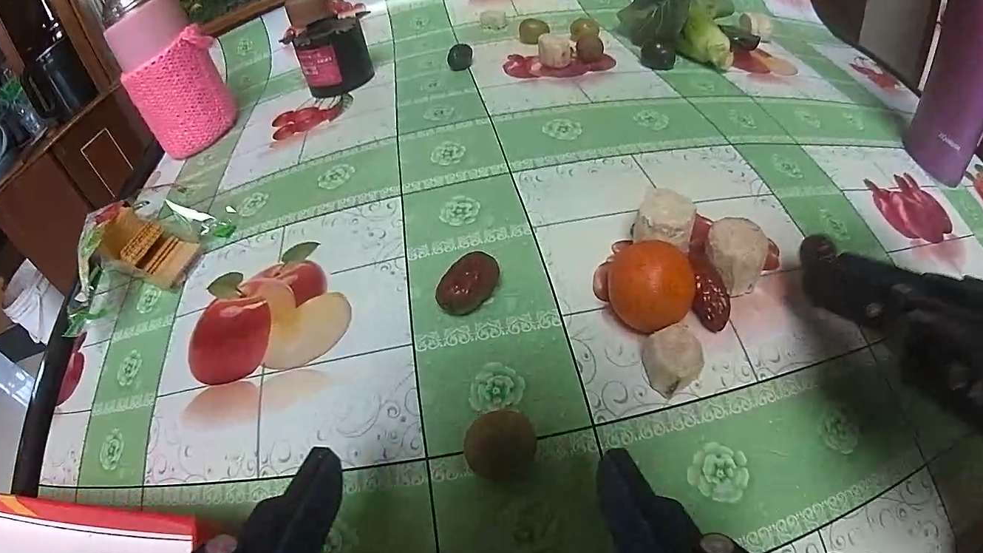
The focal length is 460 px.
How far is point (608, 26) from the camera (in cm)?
33.8
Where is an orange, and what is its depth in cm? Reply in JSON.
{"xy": [652, 283], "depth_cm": 14.5}
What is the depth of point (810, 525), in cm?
11.2
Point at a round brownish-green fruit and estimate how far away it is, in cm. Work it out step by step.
Position in the image: (501, 440)
Endpoints: (463, 444), (536, 444)
Size in pixels = 536 - 463 = 73 px
Actual size ≈ 2.3 cm
Depth = focal length * actual size / size in pixels = 460 * 2.3 / 73 = 14.5 cm
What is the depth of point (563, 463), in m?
0.143
